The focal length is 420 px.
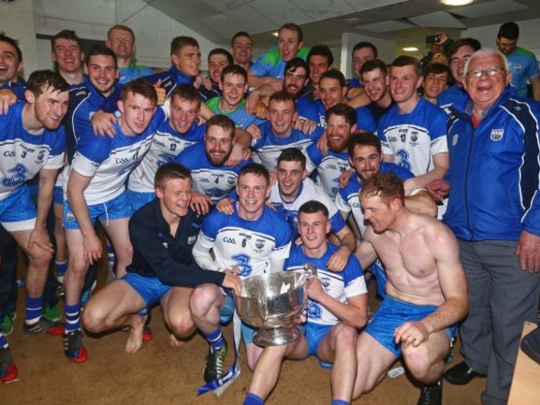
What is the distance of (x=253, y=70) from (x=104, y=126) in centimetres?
252

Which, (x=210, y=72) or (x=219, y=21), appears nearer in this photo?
(x=210, y=72)

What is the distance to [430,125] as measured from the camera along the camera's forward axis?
3196 mm

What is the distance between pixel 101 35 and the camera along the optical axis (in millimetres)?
9510

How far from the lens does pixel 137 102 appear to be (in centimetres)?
298

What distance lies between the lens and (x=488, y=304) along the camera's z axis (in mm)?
2827

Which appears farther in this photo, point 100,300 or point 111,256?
point 111,256

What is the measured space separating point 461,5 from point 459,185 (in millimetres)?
5388

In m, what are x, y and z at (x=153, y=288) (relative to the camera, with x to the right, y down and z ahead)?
(-0.89, 0.66, 3.16)

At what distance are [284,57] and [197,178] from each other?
6.85 feet

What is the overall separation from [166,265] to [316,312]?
1092 mm

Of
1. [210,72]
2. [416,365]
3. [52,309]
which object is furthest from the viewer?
[210,72]

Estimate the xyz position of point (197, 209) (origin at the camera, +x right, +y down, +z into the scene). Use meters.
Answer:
(-0.56, 0.05, 3.22)

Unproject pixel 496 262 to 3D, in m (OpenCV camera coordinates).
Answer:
(1.39, 0.37, 2.61)

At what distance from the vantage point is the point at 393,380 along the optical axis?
2944mm

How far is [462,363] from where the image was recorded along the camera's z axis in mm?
2992

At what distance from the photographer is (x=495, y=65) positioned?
2.61m

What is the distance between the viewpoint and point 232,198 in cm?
325

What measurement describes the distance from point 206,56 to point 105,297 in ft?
31.2

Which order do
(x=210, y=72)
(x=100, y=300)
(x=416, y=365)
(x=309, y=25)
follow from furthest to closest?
(x=309, y=25), (x=210, y=72), (x=100, y=300), (x=416, y=365)

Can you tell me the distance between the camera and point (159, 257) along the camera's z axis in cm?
292

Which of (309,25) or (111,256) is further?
(309,25)

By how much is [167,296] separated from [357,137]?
1.90 meters
